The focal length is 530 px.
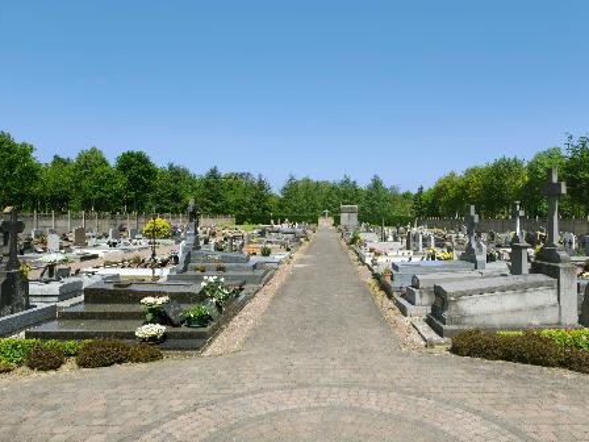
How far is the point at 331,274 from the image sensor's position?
2571cm

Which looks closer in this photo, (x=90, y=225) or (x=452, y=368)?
(x=452, y=368)

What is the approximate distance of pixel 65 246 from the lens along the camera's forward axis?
39.7m

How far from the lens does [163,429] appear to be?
6.79 meters

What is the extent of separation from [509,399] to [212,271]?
1694 centimetres

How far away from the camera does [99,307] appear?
13361 mm

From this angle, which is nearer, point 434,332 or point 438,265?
point 434,332

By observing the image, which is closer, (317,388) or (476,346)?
(317,388)

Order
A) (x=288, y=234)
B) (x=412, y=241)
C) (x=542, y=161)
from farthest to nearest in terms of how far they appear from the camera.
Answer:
(x=542, y=161), (x=288, y=234), (x=412, y=241)

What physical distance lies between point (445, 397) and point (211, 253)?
19916 mm

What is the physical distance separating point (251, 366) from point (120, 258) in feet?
86.1

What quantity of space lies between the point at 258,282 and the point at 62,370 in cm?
1182

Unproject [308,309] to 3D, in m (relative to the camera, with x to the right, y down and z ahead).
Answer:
(0.44, 2.68, 15.89)

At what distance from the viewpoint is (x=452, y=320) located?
1235cm

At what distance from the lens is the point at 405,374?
897 centimetres

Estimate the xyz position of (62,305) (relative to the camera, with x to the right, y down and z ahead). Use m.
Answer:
(-6.44, 2.38, 15.31)

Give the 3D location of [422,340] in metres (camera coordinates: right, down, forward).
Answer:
(2.96, 2.74, 11.87)

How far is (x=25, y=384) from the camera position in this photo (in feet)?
29.4

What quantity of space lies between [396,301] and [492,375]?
7576 mm

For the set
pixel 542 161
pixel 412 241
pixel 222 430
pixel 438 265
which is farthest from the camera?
pixel 542 161

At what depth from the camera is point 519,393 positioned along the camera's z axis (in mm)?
7776

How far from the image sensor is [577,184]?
62.3 m

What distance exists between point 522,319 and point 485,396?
5841 millimetres
